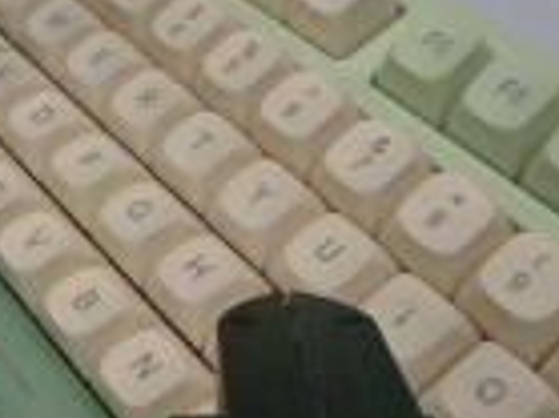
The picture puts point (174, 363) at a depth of 0.148 m.
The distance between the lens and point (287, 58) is 0.186 m.
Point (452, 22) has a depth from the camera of 0.180 m.
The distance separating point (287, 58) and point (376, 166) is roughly 0.035 m.
